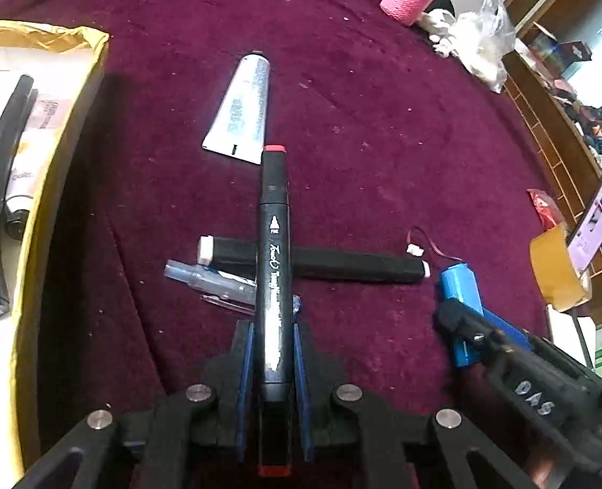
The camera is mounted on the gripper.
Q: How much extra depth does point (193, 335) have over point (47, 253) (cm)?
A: 3.1
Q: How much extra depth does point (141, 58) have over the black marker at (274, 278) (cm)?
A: 7.7
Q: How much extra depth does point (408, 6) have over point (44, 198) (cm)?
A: 38.0
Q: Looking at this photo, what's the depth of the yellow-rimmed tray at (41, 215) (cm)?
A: 9.4
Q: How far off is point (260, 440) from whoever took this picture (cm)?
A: 9.8
